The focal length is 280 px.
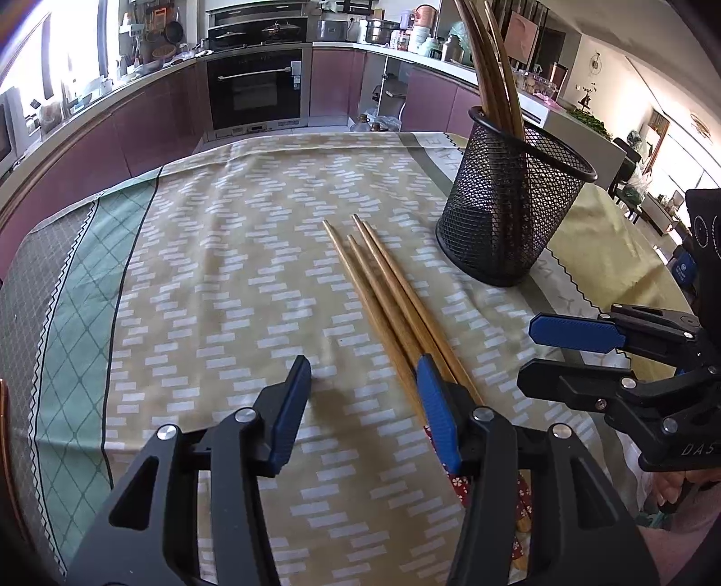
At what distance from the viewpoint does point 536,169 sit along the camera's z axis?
0.110 metres

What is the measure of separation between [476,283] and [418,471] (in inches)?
4.81

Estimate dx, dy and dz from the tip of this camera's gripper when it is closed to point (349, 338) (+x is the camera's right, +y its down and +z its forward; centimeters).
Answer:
(-0.6, -1.1, 1.0)

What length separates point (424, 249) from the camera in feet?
0.611

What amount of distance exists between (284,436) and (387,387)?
0.061 m

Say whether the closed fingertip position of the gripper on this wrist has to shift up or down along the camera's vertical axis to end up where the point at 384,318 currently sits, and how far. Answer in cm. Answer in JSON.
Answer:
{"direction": "up", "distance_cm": 2.1}

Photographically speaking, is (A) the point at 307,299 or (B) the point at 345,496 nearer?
(B) the point at 345,496

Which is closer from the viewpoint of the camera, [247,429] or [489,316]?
[247,429]

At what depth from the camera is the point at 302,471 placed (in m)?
0.098

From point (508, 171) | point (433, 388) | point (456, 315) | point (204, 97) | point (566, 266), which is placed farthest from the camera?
point (204, 97)

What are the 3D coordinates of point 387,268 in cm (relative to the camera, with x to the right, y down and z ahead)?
(1.5, -1.4, 16.9)

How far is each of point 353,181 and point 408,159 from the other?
0.084 m

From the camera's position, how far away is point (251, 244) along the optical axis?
0.173 meters

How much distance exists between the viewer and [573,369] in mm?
87

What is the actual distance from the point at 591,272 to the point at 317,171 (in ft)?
0.928

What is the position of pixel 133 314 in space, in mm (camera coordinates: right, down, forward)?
(-142, 14, 128)

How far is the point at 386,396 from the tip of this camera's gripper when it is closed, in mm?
20

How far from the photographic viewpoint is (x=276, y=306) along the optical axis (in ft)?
0.482

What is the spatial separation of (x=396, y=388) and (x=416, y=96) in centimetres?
135.2

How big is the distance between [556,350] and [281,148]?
0.972 ft

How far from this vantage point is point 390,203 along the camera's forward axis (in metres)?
0.213

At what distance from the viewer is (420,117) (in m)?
1.066

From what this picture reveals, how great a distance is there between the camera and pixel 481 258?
167mm

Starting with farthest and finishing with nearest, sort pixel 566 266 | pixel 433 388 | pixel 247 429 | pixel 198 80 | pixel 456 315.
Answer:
1. pixel 198 80
2. pixel 566 266
3. pixel 456 315
4. pixel 433 388
5. pixel 247 429

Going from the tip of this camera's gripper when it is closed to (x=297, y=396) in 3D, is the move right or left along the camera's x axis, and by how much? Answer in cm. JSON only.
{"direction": "left", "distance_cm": 2.5}

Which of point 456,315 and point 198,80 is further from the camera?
point 198,80

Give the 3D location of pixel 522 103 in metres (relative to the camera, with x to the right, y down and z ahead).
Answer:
(0.434, -0.511, 0.529)
